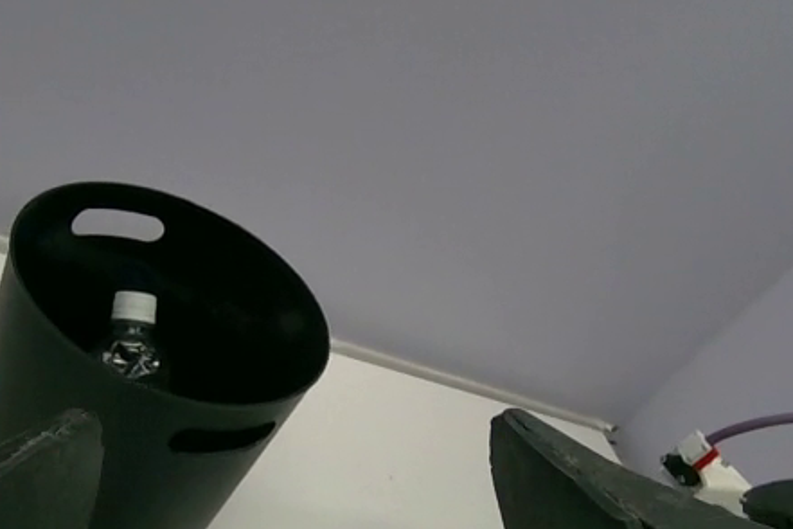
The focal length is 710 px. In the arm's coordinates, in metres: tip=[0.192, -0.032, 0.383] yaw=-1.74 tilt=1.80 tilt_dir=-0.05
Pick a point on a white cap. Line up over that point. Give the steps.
White cap: pixel (132, 304)
Where the gripper would land: below the image
Error right in the image ≈ -0.036 m
Error up in the image ≈ 0.306 m
Image right, in the arm's axes = (cos(yaw), sin(yaw)) = (cos(-1.74), sin(-1.74)) = (-0.168, -0.986)
Image up, in the arm's axes = (-sin(yaw), cos(yaw)) = (0.986, -0.168)
Move = error right · image right + error up · image up = -0.036 · (-0.168, -0.986) + 0.306 · (0.986, -0.168) = (0.308, -0.016) m
Goal = tip + move = (0.192, -0.032) + (0.308, -0.016) = (0.500, -0.048) m
Distance to move = √(0.308² + (-0.016)²) = 0.308 m
Already lined up (within 0.02 m)? 0.308 ≥ 0.02, so no
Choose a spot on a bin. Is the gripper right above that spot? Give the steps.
Bin: pixel (243, 335)
Where the gripper would land: below the image
Error right in the image ≈ 0.043 m
Error up in the image ≈ 0.297 m
Image right, in the arm's axes = (cos(yaw), sin(yaw)) = (cos(-1.74), sin(-1.74)) = (-0.168, -0.986)
Image up, in the arm's axes = (-sin(yaw), cos(yaw)) = (0.986, -0.168)
Move = error right · image right + error up · image up = 0.043 · (-0.168, -0.986) + 0.297 · (0.986, -0.168) = (0.286, -0.092) m
Goal = tip + move = (0.192, -0.032) + (0.286, -0.092) = (0.478, -0.124) m
Distance to move = √(0.286² + (-0.092)²) = 0.300 m
Lined up (within 0.02 m)? 0.300 ≥ 0.02, so no
